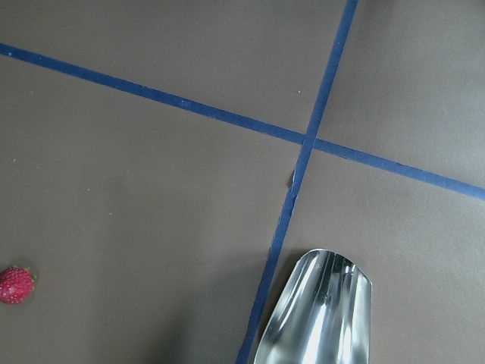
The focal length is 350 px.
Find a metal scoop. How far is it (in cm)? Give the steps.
Position in the image: (317, 311)
Opposite edges: (275, 306), (370, 306)
Apparent size = 370 − 275 = 95 px
Physical size ≈ 8.7 cm
Depth = focal length × physical size ÷ apparent size = 350 × 8.7 ÷ 95 = 32.1 cm
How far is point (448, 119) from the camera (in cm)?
33.1
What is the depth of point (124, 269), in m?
0.33
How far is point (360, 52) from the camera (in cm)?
32.7
